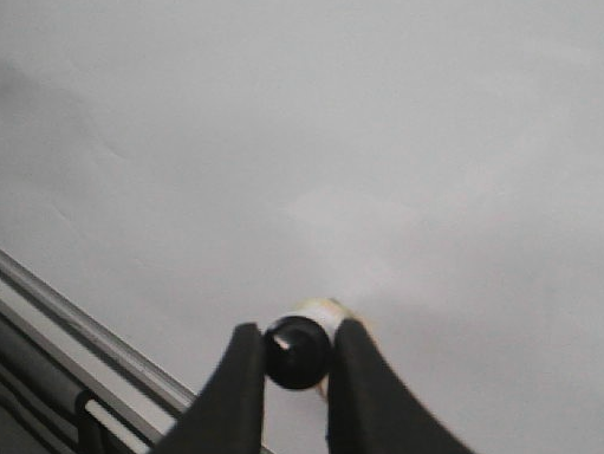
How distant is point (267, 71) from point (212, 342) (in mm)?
162

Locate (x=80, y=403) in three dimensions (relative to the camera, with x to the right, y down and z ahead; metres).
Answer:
(-0.185, 0.148, 0.494)

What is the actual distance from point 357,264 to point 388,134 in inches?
2.30

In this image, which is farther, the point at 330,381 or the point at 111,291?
the point at 111,291

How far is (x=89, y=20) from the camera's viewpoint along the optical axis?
0.952 ft

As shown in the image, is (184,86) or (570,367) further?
(184,86)

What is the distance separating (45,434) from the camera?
57.0cm

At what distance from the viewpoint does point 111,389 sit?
0.43 metres

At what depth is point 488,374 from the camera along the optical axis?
0.719ft

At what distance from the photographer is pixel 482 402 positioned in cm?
22.6

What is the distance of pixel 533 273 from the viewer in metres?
0.19

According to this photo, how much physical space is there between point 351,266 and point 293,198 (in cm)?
3.8

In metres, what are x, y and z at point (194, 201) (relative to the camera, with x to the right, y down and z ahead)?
(-0.054, -0.013, 0.288)

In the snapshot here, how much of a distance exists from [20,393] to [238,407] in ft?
1.86

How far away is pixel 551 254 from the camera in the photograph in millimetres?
188

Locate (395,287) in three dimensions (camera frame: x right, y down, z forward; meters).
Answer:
(0.037, 0.024, 0.231)

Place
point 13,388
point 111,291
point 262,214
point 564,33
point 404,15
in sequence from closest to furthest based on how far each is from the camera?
1. point 564,33
2. point 404,15
3. point 262,214
4. point 111,291
5. point 13,388

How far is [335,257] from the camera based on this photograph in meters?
0.24

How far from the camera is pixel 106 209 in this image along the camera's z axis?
1.123 feet

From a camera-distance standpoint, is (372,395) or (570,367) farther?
(570,367)

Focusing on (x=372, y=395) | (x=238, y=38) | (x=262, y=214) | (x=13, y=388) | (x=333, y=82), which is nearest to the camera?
(x=372, y=395)

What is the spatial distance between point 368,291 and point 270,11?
0.12 m
